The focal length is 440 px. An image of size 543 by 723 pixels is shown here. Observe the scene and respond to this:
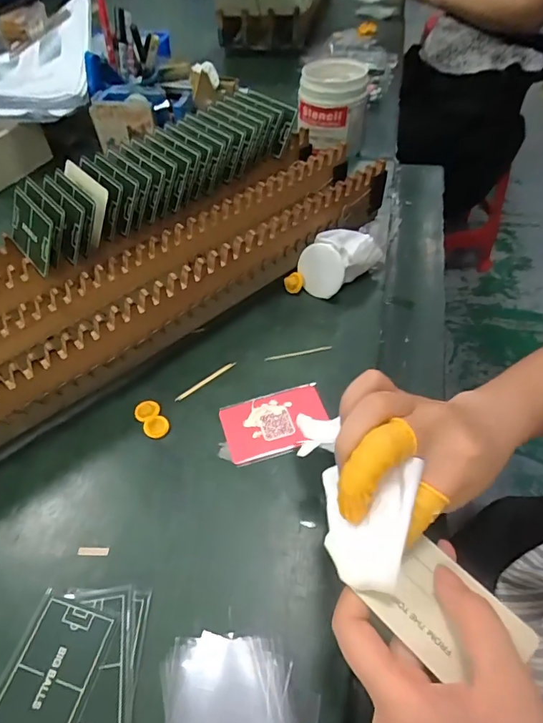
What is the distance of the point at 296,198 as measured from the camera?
48.5cm

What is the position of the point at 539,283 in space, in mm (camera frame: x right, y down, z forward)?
(919, -260, 1590)

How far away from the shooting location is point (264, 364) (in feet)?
1.343

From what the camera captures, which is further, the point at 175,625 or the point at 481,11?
the point at 481,11

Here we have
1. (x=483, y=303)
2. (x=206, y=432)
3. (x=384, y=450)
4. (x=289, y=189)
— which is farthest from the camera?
(x=483, y=303)

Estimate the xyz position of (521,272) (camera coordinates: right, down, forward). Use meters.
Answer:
(0.876, -0.304, 1.625)

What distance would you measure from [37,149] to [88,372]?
45.4 cm

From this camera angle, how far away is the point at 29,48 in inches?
29.51

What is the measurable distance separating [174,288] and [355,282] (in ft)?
0.638

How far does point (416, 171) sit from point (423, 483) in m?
0.524

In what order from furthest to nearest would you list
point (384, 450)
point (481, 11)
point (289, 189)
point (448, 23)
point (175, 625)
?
point (448, 23) → point (481, 11) → point (289, 189) → point (175, 625) → point (384, 450)

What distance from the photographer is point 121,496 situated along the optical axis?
32.7 centimetres

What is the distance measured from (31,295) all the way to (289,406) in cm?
25.4

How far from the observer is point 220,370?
1.316ft

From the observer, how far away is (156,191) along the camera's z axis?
423 millimetres

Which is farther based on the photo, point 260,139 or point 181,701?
point 260,139

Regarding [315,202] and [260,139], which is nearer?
[315,202]

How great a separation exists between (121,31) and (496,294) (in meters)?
1.338

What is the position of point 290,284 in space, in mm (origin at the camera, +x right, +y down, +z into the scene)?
(19, -77, 458)

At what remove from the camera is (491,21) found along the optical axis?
3.411 ft

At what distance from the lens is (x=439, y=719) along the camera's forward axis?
0.171 m

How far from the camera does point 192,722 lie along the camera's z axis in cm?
23.5
